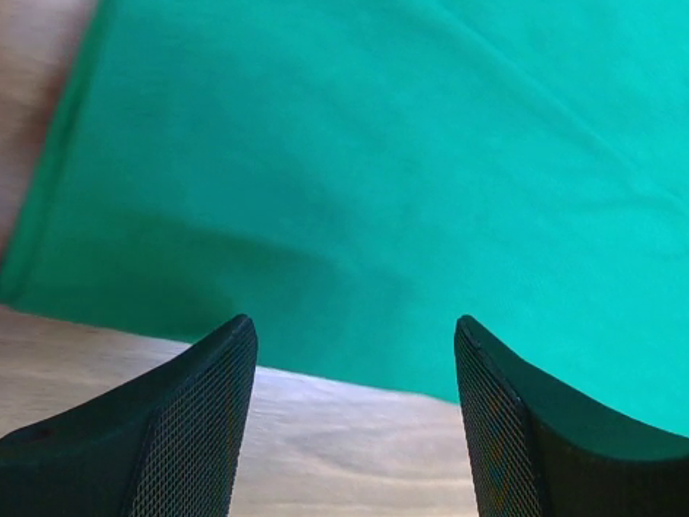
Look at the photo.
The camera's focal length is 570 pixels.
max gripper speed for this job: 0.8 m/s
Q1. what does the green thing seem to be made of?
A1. It looks like woven fabric.

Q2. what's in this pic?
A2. A green cloth lies on a wood-look surface, with two dark gripper fingers at the bottom of the frame.

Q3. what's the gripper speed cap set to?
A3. 0.8 m/s

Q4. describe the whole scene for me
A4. A plain green cloth is spread over a wood-look surface and fills most of the view. Two black, ridged gripper fingers reach in from the bottom corners. There is a soft shadow and a faint crease on the cloth.

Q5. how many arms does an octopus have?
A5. An octopus has eight arms.

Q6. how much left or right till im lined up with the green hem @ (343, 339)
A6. left: 0.4 centimeters

